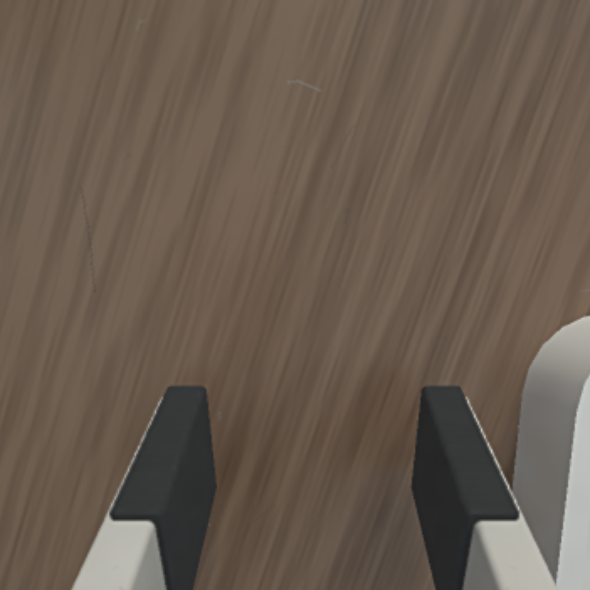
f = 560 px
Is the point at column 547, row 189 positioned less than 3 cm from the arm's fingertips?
No
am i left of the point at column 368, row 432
Yes
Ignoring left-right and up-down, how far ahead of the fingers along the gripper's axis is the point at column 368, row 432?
Roughly 0.8 cm.
